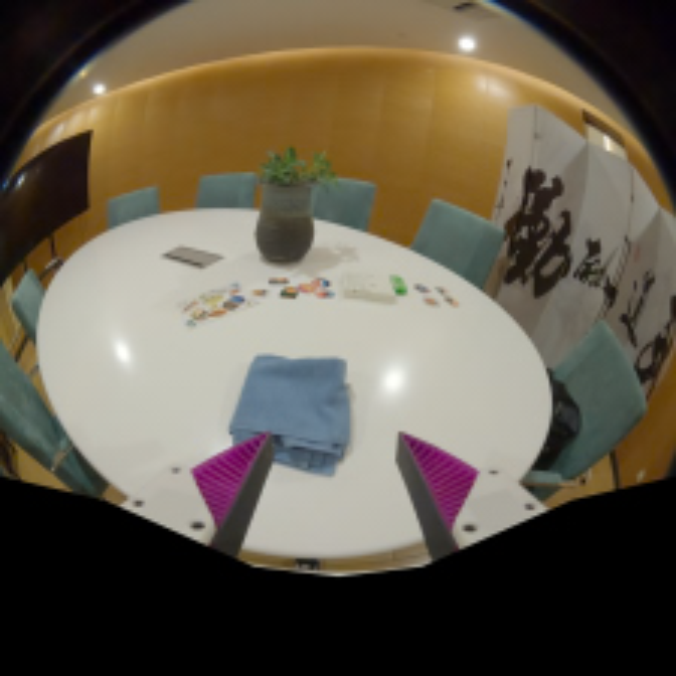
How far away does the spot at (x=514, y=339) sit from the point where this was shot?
69.0 cm
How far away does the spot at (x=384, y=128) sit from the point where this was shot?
206.3 cm
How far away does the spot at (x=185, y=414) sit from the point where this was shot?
39.2 cm
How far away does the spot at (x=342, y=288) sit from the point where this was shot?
74.6 cm
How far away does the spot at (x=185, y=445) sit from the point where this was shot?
34.9 cm
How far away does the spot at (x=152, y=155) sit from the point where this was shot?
206.1 cm
